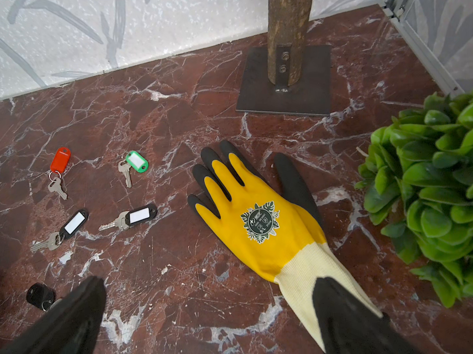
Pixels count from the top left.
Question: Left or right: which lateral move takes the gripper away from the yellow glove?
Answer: left

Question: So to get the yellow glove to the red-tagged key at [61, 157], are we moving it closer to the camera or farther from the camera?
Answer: farther

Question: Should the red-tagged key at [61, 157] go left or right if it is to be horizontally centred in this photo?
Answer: right

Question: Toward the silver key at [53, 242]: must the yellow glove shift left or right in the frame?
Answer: left

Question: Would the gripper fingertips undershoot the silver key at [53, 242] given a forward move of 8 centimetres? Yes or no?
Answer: Yes

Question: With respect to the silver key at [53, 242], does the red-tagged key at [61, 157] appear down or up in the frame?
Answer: up

